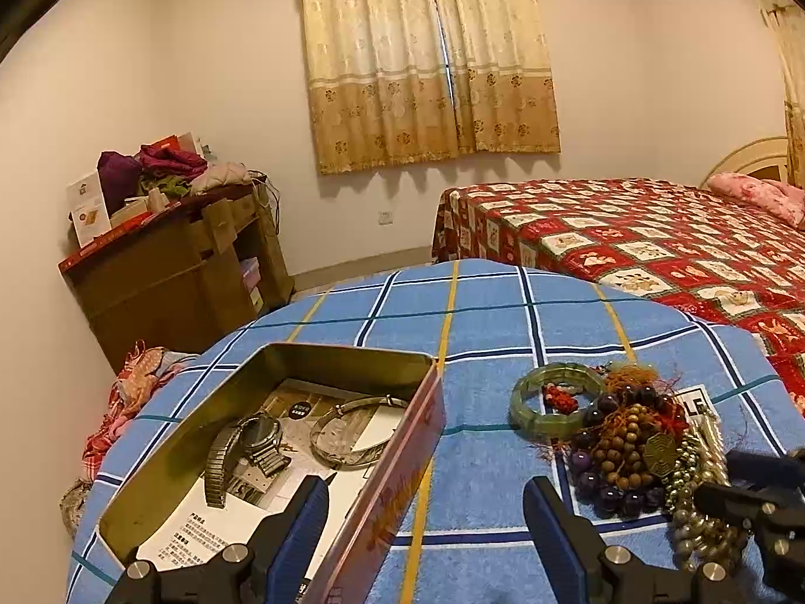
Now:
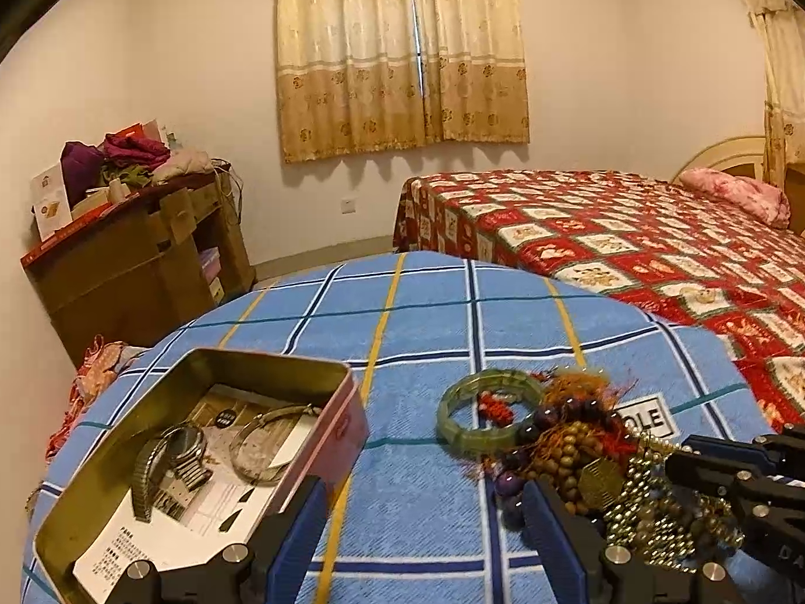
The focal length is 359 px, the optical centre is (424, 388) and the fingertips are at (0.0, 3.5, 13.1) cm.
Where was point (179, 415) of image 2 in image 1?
[250, 407]
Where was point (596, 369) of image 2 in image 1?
[645, 364]
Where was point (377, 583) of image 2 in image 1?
[466, 552]
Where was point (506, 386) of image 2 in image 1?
[568, 378]
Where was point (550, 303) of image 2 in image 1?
[599, 306]
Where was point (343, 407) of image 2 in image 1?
[430, 393]
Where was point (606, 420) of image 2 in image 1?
[659, 404]
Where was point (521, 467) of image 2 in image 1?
[591, 446]
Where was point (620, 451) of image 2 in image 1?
[675, 427]
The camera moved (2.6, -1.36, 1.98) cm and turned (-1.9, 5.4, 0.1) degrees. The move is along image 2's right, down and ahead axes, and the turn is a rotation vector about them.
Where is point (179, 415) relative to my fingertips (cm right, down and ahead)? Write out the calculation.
Same point in image 1: (250, 407)
Lens distortion: too large to triangulate
Depth by eye: about 22.6 cm
Right of the camera: about -18.7 cm
Down from the camera: about 2.0 cm
From the fingertips = (right, down, depth) - fingertips = (-18.7, 2.0, 22.6) - (0.0, 3.5, 13.1) = (-18.7, -1.5, 9.5) cm
Is that point where the fingertips would close? no
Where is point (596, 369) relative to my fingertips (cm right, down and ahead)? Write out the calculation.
Same point in image 1: (645, 364)
Lens distortion: too large to triangulate
Depth by eye: about 23.4 cm
Right of the camera: about 12.2 cm
Down from the camera: about -1.3 cm
From the fingertips = (right, down, depth) - fingertips = (12.2, -1.3, 23.4) - (0.0, 3.5, 13.1) = (12.2, -4.8, 10.3) cm
Is that point where the fingertips would close? no
